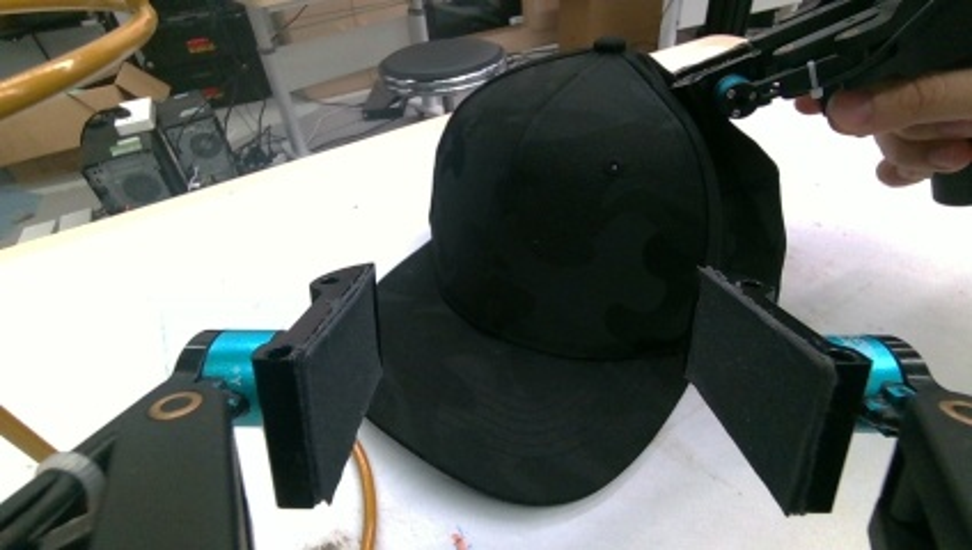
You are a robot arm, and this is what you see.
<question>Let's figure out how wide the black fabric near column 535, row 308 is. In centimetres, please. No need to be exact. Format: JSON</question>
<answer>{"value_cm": 19}</answer>
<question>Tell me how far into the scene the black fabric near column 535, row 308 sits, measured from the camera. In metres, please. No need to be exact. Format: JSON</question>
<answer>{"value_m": 0.24}</answer>
